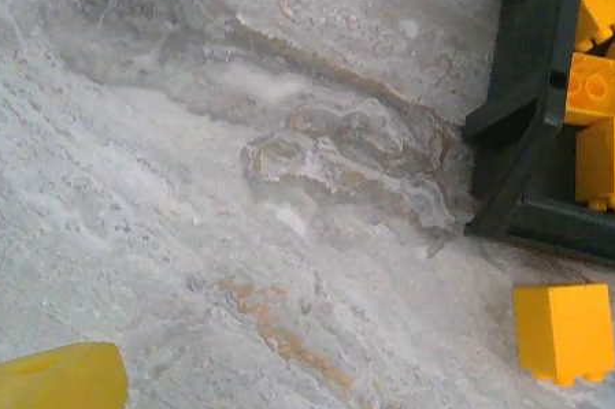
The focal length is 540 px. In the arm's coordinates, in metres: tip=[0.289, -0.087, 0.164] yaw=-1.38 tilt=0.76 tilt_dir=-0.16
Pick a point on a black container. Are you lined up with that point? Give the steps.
Black container: pixel (529, 75)
Spot straight below the gripper: (285, 336)
Offset right in the image ≈ 0.084 m
Offset up in the image ≈ 0.102 m
Image right, in the arm's axes = (cos(yaw), sin(yaw)) = (cos(-1.38), sin(-1.38)) = (0.190, -0.982)
Image up, in the arm's axes = (-sin(yaw), cos(yaw)) = (0.982, 0.190)
Move = offset right * image right + offset up * image up = 0.084 * (0.190, -0.982) + 0.102 * (0.982, 0.190) = (0.116, -0.063) m
Target = tip + move = (0.289, -0.087) + (0.116, -0.063) = (0.405, -0.150) m
Length of the move = sqrt(0.116^2 + (-0.063)^2) = 0.132 m
Lined up (within 0.02 m)? 0.132 >= 0.02, so no
